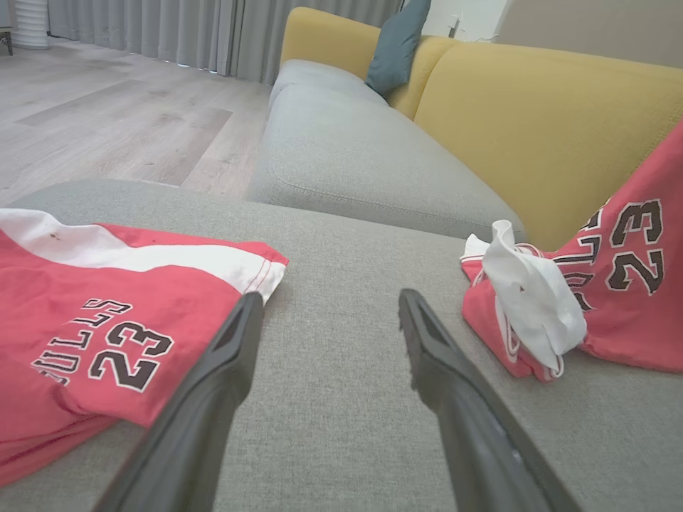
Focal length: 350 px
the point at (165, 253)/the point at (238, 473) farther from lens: point at (165, 253)
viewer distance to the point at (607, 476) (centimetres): 20.7
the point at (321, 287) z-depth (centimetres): 29.1
